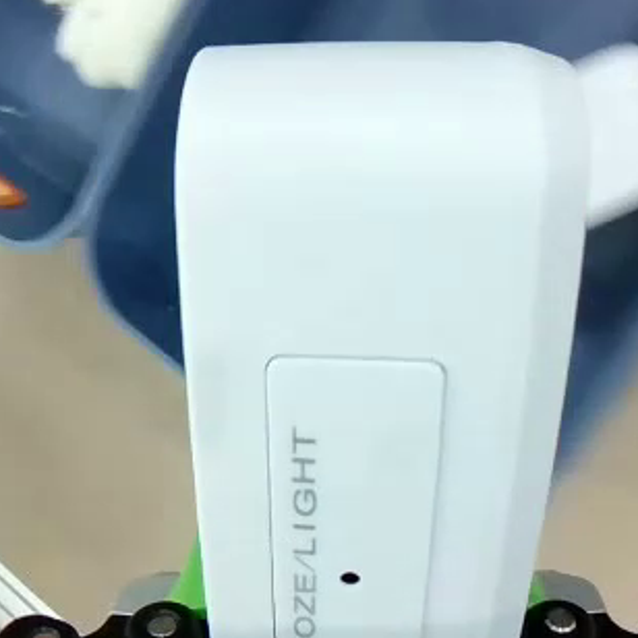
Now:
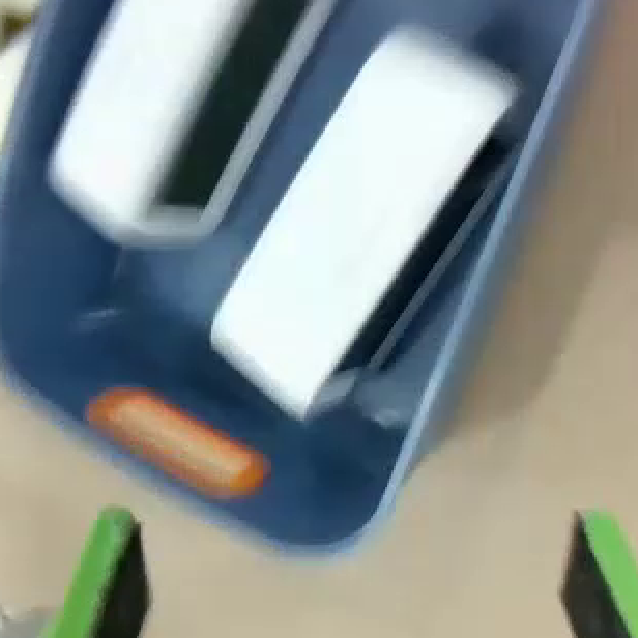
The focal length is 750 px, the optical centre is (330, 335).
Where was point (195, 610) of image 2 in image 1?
hidden
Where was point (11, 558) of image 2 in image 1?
out of view
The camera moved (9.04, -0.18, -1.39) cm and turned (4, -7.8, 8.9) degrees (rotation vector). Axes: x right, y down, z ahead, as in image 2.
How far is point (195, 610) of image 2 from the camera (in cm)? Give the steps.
In image 1: hidden, so can't triangulate
Depth ≈ 41.0 cm
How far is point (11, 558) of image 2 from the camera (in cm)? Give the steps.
In image 1: out of view, so can't triangulate
Depth ≈ 47.9 cm
